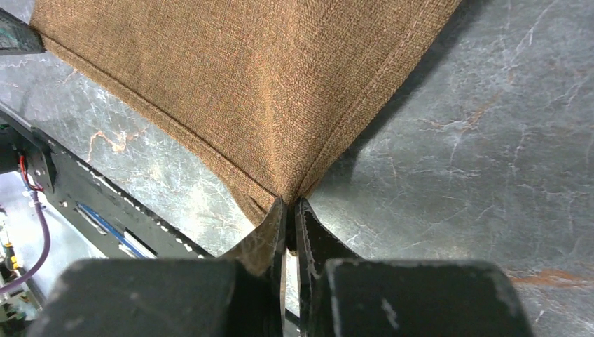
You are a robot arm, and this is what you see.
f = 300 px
In this picture, the cloth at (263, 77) is left of the gripper or right?

Left

What is the forward (approach-axis) distance from the jaw tips to the cloth? No need to be exact.

5 cm

